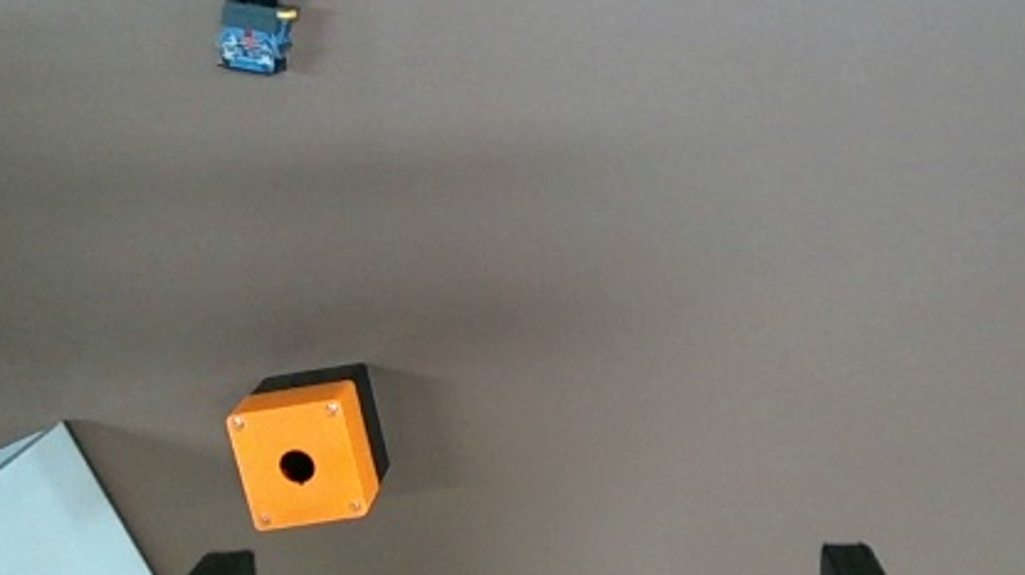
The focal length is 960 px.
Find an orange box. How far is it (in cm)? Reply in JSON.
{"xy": [305, 433], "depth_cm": 57.5}
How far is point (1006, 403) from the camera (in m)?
0.631
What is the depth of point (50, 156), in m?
0.605
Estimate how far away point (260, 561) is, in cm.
66.4
